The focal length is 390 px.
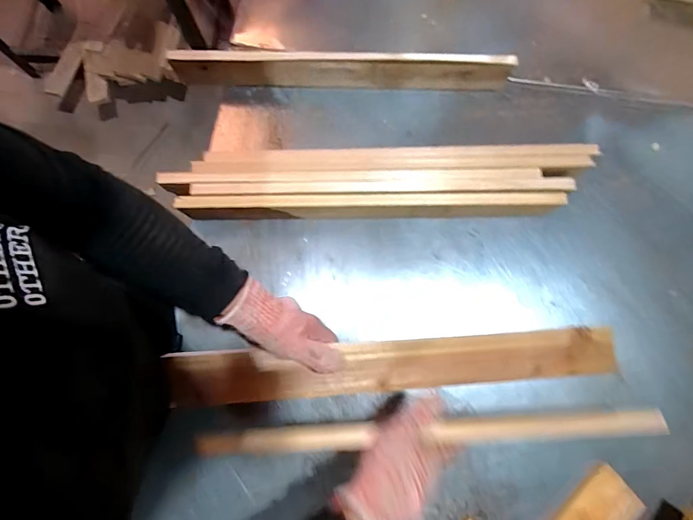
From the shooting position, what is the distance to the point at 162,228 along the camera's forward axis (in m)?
0.37

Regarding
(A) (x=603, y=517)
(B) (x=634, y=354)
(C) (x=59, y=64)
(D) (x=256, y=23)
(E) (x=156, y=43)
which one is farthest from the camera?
(C) (x=59, y=64)

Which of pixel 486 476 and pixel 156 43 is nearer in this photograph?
pixel 486 476

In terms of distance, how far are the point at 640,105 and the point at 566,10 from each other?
21.3 cm

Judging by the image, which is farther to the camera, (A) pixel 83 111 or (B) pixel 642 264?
(A) pixel 83 111

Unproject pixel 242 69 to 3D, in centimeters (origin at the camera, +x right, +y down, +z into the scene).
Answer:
(-14.9, -27.4, 56.2)

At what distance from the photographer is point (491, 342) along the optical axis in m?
0.47

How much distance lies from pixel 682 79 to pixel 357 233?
1.936 feet

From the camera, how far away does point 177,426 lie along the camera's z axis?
481 mm

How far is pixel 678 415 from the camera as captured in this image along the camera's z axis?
484 millimetres

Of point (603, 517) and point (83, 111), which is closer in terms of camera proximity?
point (603, 517)

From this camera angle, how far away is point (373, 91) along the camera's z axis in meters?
0.58

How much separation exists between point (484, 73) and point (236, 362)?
51.1 cm

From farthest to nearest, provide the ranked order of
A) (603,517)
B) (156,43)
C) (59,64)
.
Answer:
(59,64), (156,43), (603,517)

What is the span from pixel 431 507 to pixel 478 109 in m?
0.54

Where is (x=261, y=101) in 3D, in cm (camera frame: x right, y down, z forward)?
(-12.9, -24.1, 59.6)

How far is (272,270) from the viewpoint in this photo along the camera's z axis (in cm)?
54.5

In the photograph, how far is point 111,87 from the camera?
1.36 meters

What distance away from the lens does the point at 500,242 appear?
0.54 metres

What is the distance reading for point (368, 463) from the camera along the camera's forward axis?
360 millimetres

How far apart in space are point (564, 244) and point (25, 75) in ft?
6.04

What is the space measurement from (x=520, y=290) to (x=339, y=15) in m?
0.49

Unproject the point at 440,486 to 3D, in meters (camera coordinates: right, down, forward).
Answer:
(0.116, 0.277, 0.480)
